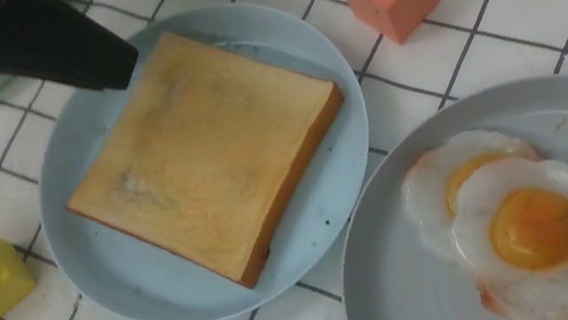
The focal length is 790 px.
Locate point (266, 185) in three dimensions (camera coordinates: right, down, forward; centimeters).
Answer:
(-0.9, 1.3, 40.3)

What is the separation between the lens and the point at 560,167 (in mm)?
361

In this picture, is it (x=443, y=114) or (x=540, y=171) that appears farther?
(x=443, y=114)

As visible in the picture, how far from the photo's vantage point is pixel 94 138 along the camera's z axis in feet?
1.55

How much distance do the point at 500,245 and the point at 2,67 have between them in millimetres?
234

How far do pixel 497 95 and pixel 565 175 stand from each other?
0.171ft

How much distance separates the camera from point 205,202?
41.0cm

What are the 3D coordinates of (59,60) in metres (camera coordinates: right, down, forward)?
(-0.102, -0.044, 0.375)

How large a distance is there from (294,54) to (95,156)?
0.12 meters

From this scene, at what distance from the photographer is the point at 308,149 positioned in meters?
0.41

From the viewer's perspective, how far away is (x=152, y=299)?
1.360 ft

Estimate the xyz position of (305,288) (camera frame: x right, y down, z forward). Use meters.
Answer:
(0.011, 0.064, 0.391)

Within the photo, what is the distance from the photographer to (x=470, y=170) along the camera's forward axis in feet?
1.24

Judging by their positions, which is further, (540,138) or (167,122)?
(167,122)

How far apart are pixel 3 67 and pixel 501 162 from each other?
0.750 feet

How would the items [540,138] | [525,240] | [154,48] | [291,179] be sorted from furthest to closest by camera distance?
1. [154,48]
2. [291,179]
3. [540,138]
4. [525,240]

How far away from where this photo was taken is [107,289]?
0.42 m

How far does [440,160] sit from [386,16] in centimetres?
8.2

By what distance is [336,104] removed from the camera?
418 mm

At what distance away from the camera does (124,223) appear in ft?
1.38

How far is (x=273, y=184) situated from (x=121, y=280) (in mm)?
100

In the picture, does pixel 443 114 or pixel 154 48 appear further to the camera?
pixel 154 48

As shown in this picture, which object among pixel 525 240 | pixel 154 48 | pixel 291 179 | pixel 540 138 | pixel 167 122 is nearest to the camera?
pixel 525 240
